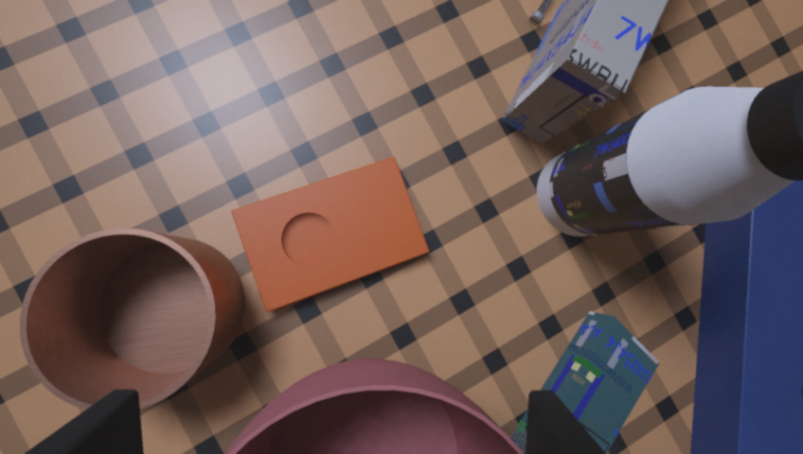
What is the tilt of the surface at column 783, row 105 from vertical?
0°
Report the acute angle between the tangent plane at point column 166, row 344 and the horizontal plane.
0°
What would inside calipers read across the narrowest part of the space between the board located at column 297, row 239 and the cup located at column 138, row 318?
0.8 cm
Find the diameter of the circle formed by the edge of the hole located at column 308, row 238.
2.7 cm
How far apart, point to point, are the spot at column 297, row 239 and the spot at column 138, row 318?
8.3 cm
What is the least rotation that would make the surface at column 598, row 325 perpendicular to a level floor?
0°
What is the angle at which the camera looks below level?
82°
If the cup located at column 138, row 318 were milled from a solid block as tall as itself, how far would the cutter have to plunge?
4.5 cm
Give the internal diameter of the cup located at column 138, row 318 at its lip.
6.4 cm
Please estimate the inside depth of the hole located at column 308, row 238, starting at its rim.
0.4 cm
